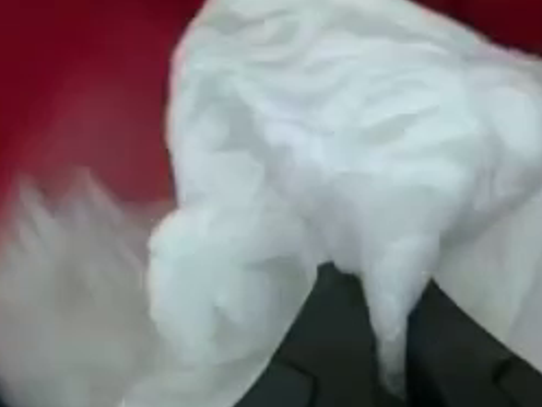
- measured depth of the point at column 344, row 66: 0.130 metres
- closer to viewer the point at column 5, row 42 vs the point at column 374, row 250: the point at column 374, row 250
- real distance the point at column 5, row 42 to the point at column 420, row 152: 0.287 metres
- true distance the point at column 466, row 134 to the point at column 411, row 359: 0.048 metres
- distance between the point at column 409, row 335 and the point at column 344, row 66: 0.064 metres
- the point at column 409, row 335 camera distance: 0.080 metres
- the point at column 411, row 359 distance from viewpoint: 0.077 metres
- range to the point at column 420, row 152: 0.112 metres
